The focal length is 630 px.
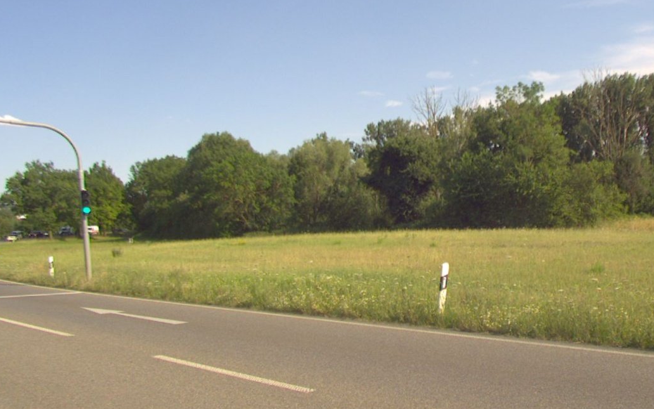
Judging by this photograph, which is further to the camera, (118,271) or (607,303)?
(118,271)

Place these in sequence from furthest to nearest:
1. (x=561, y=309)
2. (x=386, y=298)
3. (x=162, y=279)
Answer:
(x=162, y=279)
(x=386, y=298)
(x=561, y=309)

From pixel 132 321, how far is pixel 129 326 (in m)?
0.83

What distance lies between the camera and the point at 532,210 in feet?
175

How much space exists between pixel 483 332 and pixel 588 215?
43911mm

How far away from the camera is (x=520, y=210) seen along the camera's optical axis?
54.0m

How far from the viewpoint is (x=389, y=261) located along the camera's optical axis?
19102 mm

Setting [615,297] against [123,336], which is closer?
[615,297]

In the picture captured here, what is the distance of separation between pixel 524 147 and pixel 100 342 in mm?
49124

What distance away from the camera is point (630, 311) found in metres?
8.93

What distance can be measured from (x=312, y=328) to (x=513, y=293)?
150 inches

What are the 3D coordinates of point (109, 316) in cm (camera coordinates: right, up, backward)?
(-424, -218, -1327)

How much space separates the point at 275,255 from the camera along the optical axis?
2663cm

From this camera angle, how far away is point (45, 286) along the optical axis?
24.9 meters

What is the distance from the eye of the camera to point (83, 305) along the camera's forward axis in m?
16.2

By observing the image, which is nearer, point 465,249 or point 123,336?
point 123,336

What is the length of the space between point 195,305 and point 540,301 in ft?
27.7

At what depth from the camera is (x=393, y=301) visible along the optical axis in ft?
38.4

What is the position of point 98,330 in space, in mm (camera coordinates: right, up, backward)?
(-3758, -2066, -11169)

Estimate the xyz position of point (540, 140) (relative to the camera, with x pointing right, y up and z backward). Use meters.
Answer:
(19.07, 5.58, -54.52)

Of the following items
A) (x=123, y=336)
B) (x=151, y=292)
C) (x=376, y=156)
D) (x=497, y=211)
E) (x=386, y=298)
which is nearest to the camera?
(x=123, y=336)

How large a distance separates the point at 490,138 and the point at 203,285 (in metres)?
50.1

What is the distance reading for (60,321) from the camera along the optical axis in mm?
13077
